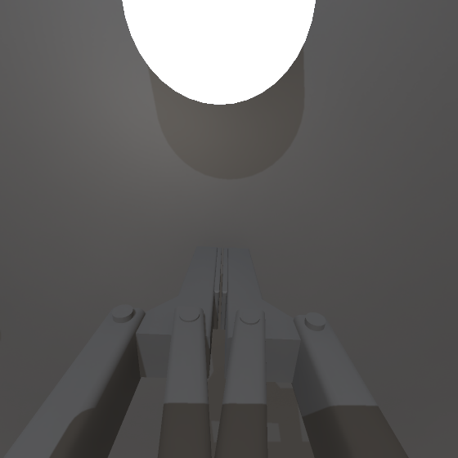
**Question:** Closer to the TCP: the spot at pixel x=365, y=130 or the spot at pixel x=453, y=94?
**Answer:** The spot at pixel x=365, y=130

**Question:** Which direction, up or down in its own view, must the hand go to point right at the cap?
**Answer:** Up

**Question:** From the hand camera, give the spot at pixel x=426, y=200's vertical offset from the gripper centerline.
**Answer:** Up: 21 mm

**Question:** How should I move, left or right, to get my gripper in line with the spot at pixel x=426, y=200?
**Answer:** Right

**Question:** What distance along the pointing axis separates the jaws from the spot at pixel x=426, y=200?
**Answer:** 10 mm

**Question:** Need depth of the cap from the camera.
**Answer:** 73 mm

